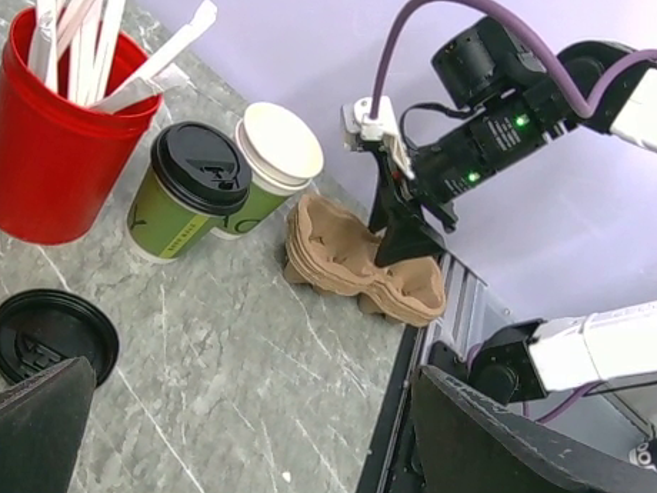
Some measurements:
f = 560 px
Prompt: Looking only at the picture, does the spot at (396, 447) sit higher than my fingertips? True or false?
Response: False

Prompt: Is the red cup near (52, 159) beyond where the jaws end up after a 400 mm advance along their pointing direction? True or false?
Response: False

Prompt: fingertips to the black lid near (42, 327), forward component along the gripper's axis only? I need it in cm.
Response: 17.4 cm

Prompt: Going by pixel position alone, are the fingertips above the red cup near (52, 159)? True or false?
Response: False

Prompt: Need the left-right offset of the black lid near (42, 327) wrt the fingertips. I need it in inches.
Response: Left 6.7 in

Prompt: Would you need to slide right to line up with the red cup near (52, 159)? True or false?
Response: False

